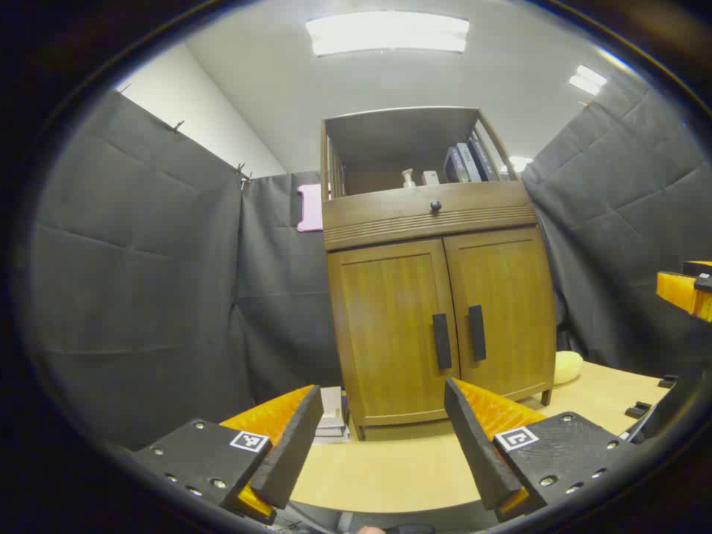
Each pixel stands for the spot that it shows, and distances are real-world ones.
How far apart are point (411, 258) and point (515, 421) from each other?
1.699ft

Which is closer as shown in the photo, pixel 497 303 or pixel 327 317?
pixel 497 303

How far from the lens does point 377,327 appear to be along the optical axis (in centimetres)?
56.8

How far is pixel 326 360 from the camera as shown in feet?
3.754

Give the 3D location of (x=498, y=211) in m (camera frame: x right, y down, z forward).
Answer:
(0.396, -0.179, 0.561)

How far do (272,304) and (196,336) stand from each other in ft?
1.524

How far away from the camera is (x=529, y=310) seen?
0.496m

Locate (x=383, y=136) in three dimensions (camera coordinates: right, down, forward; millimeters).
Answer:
(102, -642, 875)

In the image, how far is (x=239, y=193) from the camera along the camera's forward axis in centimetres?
140.5

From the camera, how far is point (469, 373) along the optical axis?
1.654 feet

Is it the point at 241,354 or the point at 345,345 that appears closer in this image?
the point at 345,345

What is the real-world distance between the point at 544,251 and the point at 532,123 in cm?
227.2

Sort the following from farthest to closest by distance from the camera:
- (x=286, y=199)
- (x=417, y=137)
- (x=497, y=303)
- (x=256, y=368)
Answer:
(x=286, y=199)
(x=256, y=368)
(x=417, y=137)
(x=497, y=303)

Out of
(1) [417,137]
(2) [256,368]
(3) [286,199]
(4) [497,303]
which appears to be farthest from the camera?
(3) [286,199]

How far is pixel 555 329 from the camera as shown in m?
0.473

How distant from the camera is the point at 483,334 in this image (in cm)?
48.9

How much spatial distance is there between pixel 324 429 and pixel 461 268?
0.651 m

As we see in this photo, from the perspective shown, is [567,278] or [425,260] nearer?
[425,260]

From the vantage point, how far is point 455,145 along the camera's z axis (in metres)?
0.799

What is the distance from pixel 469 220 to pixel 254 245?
1142 mm

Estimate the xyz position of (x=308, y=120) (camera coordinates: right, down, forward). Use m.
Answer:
(-0.499, -1.590, 1.844)

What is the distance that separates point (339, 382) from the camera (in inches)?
44.26

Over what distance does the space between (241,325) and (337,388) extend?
0.669 m
